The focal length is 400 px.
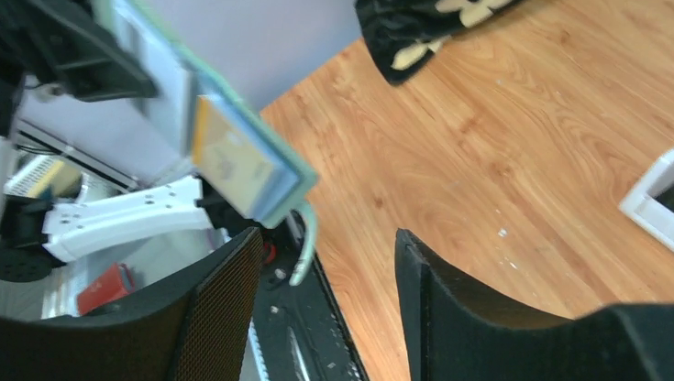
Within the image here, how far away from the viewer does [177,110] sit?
0.230 metres

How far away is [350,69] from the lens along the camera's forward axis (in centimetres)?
72.3

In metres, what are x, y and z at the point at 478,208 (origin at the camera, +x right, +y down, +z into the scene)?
(0.177, 0.022, 0.491)

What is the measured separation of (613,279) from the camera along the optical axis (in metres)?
0.390

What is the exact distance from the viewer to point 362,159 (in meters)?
0.613

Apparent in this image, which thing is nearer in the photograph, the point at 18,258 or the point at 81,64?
the point at 81,64

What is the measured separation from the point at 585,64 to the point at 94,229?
0.665 meters

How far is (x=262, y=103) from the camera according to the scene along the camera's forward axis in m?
0.828

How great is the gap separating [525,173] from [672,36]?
9.76 inches

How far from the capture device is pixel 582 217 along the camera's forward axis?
16.89 inches

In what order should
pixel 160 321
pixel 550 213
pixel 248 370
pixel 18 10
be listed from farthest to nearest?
pixel 248 370, pixel 550 213, pixel 18 10, pixel 160 321

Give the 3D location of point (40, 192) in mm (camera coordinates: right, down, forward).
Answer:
(-623, 5, 834)

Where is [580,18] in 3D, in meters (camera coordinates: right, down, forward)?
(0.344, -0.243, 0.545)

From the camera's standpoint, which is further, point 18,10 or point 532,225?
point 532,225

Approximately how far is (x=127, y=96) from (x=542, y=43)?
548mm

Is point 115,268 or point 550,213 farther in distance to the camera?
point 115,268

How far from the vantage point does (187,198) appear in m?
0.510

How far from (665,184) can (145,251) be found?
79.3 cm

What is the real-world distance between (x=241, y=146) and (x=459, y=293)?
14.6 centimetres

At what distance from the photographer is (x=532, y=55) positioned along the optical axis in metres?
0.554

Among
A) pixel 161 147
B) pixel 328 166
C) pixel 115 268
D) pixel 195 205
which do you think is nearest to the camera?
pixel 195 205

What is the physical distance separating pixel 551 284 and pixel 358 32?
58.7cm

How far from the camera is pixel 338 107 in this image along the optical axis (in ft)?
2.269
